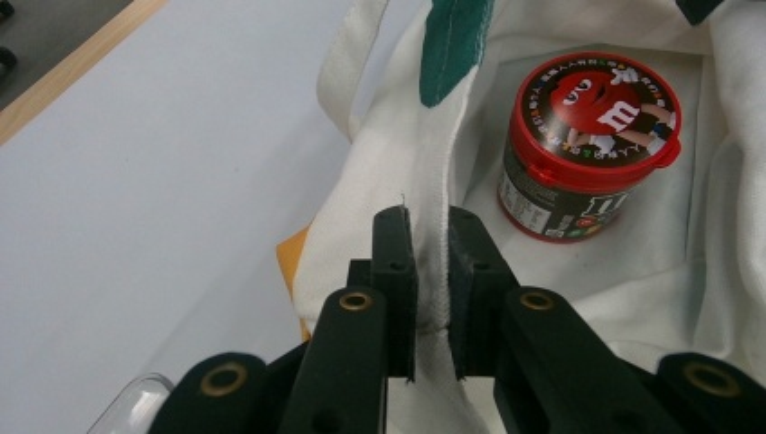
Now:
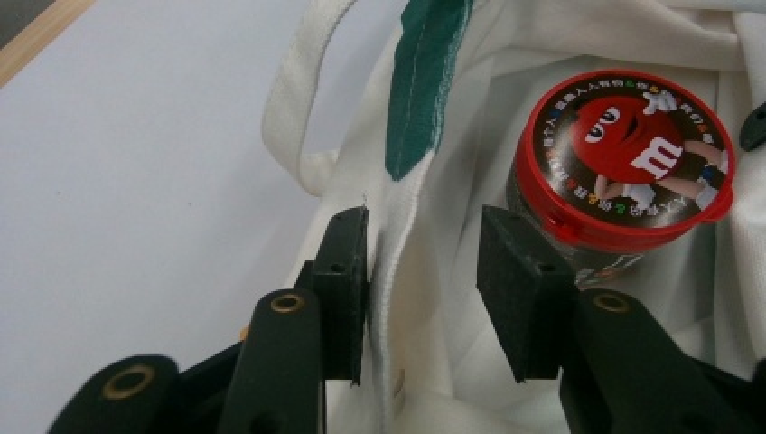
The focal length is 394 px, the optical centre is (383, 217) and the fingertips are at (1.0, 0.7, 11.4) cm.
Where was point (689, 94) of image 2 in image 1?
[650, 71]
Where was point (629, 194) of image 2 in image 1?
[594, 142]
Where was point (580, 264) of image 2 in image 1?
[561, 210]
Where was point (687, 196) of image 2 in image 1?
[640, 144]
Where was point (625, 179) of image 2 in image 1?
[592, 131]
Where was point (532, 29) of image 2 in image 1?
[537, 15]
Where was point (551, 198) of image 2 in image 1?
[535, 146]
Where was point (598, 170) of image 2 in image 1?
[571, 125]
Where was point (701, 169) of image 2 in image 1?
[653, 125]
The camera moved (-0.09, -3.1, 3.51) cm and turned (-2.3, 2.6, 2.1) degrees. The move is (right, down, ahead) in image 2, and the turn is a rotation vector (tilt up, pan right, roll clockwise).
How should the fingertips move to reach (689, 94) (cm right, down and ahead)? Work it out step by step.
Same point in image 1: (650, 71)
Lens distortion: small
Corrected for the turn = (650, 71) rotated by (2.3, -2.6, -2.1) degrees = (623, 48)
Parallax in x = 623 − 689 = -66 px
Pixels from centre = 623 − 383 = 240 px
Depth = (focal length × move right − pixels from centre × move ahead) / parallax = (394 × (-0.09) − 240 × 3.51) / (-66) = (-35.46 − 842.4) / (-66) = -877.86 / (-66) = 13.3 cm
Right of the camera ≈ 10.5 cm
Down from the camera ≈ -4.2 cm
From the fingertips = (right, down, depth) − fingertips = (10.5, -4.2, 13.3) − (1.0, 0.7, 11.4) = (9.5, -4.9, 1.9) cm
Between the fingers? no
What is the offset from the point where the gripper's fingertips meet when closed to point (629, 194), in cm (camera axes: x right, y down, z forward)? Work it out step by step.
Same point in image 1: (594, 142)
Lens distortion: small
Corrected for the turn = (594, 142) rotated by (2.3, -2.6, -2.1) degrees = (570, 120)
Parallax in y = 120 − 194 = -74 px
Pixels from centre = 120 − 217 = -97 px
Depth = (focal length × move down − pixels from centre × move ahead) / parallax = (394 × (-3.1) − (-97) × 3.51) / (-74) = (-1221.4 − (-340.47)) / (-74) = -880.93 / (-74) = 11.9 cm
Right of the camera = (x − centre x) × depth / focal length = (629 − 383) × 11.9 / 394 = 7.4 cm
Down from the camera = (y − centre y) × depth / focal length = (194 − 217) × 11.9 / 394 = -0.7 cm
From the fingertips = (right, down, depth) − fingertips = (7.4, -0.7, 11.9) − (1.0, 0.7, 11.4) = (6.4, -1.4, 0.5) cm
Between the fingers? no
